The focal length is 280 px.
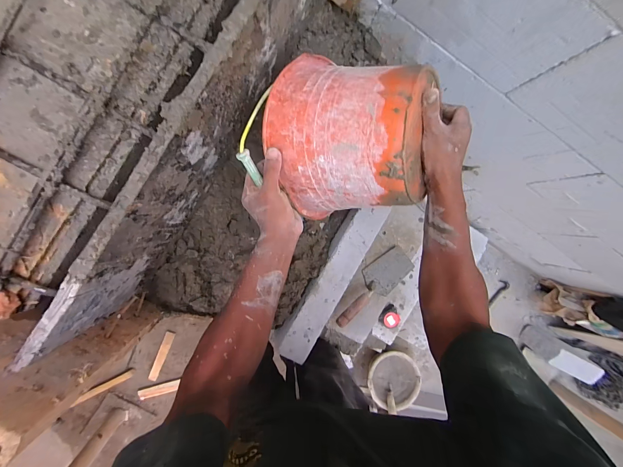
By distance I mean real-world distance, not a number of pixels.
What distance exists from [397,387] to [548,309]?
0.885 metres

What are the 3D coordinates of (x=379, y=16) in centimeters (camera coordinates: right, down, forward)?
(14.3, -45.4, 58.5)

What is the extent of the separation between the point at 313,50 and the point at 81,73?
424 millimetres

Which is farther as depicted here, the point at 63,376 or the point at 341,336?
the point at 341,336

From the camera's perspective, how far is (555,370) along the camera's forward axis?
150.0 cm

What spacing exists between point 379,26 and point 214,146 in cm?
46.5

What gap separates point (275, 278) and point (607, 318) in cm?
165.3

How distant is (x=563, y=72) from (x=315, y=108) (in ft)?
1.507

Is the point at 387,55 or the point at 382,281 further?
the point at 382,281

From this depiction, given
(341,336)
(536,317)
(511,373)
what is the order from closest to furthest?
(511,373)
(341,336)
(536,317)

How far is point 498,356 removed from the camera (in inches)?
12.99

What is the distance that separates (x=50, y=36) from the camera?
1.186ft

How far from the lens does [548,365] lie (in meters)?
1.493

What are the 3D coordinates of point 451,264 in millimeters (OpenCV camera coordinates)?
(205, 45, 408)

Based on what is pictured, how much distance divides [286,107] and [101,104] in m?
0.236

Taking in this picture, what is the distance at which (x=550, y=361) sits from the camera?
1.474m

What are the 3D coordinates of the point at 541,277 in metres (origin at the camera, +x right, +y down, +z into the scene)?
(1.189, 0.225, 1.447)

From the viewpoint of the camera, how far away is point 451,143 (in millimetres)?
408

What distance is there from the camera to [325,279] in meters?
0.695

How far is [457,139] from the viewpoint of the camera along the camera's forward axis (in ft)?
1.352

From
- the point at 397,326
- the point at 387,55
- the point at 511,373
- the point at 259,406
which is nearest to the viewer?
the point at 511,373

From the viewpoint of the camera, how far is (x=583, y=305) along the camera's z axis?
1.312 meters

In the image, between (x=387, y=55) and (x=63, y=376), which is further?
(x=387, y=55)
